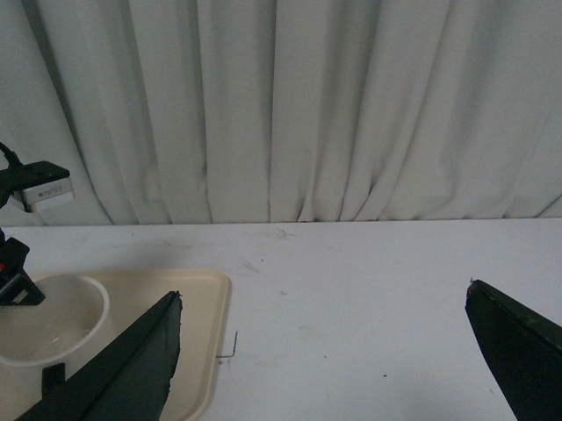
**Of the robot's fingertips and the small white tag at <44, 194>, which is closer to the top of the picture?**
the small white tag at <44, 194>

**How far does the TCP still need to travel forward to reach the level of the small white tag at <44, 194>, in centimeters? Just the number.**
20.1

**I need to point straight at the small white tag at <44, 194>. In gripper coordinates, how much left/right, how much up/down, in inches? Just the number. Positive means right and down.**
-8.7, 2.7

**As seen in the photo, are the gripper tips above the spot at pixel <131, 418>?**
yes

